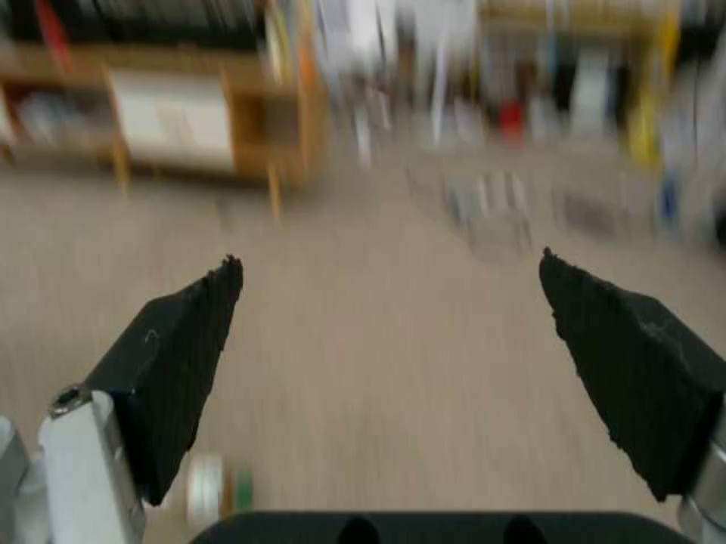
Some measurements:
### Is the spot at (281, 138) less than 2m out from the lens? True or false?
true

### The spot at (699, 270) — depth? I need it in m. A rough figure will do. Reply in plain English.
Close to 1.2m.

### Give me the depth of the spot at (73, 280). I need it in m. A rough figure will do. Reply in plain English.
1.0m or so.

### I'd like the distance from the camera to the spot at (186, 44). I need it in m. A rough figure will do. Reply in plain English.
Roughly 1.5m from the viewpoint.

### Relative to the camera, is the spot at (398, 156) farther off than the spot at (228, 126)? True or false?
true

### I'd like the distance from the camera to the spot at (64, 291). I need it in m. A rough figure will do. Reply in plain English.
Maybe 0.9m.

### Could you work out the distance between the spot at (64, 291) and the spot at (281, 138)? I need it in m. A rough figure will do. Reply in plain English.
Looks like 0.9m.

